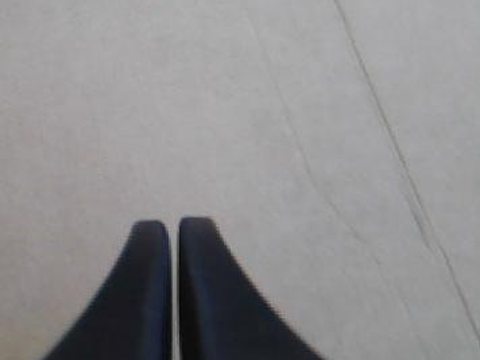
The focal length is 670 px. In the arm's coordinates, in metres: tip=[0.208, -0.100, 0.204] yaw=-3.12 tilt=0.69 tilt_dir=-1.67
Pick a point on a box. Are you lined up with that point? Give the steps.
Box: at (147, 6)
Where the gripper would land if lowered vertically: (138, 293)
Gap right in the picture ~ 0.005 m
Gap up in the picture ~ 0.120 m
Picture right, in the arm's axes = (cos(yaw), sin(yaw)) = (cos(-3.12), sin(-3.12)) = (-1.000, -0.022)
Picture up, in the arm's axes = (-sin(yaw), cos(yaw)) = (0.022, -1.000)
Move = gap right * picture right + gap up * picture up = 0.005 * (-1.000, -0.022) + 0.120 * (0.022, -1.000) = (-0.002, -0.120) m
New position = tip + move = (0.208, -0.100) + (-0.002, -0.120) = (0.206, -0.220) m
Distance to move = sqrt((-0.002)**2 + (-0.120)**2) = 0.120 m
Lined up (within 0.02 m)? 0.120 >= 0.02, so no
